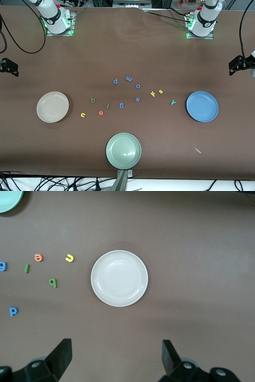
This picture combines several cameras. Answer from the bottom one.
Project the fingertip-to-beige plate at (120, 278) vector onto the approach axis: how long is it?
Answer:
15.7 inches ahead.
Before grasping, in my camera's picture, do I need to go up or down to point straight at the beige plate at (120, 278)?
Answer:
Up, in the camera frame.
